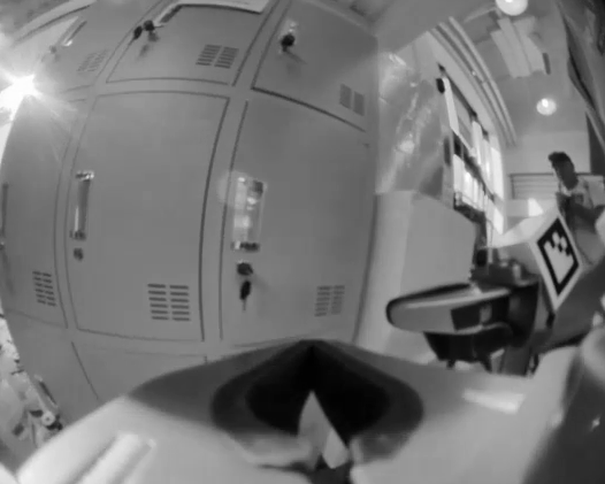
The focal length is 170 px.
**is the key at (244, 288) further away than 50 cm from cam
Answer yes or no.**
No

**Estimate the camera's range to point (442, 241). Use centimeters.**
39.8 cm

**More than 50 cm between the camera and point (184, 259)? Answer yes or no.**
No

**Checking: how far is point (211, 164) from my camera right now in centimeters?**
23.9 cm

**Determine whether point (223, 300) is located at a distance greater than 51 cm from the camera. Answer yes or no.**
No

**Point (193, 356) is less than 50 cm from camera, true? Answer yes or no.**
Yes

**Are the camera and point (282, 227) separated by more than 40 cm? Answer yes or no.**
No

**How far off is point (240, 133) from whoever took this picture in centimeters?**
24.7 cm

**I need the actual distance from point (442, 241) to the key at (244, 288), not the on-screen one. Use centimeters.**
50.2 cm

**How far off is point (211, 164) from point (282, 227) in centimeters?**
14.7 cm

